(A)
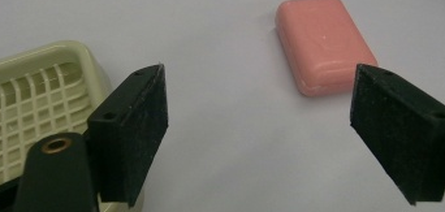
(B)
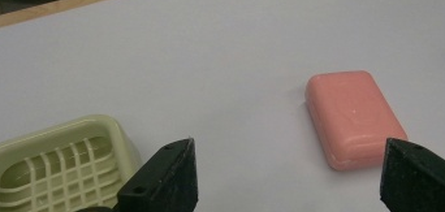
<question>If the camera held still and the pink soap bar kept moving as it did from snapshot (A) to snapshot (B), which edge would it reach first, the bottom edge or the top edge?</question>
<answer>the bottom edge</answer>
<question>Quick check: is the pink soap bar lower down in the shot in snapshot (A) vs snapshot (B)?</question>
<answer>no</answer>
